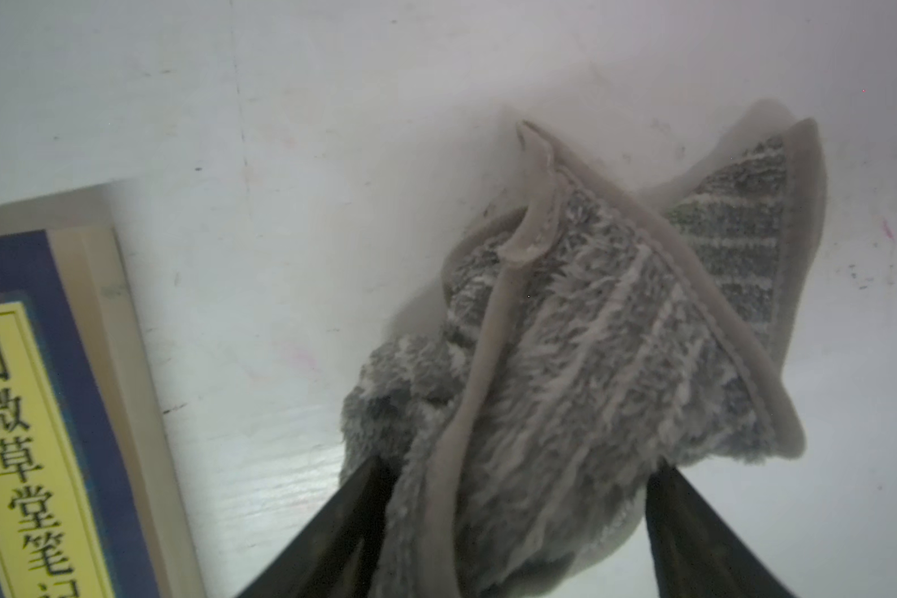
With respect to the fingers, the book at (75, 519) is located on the left.
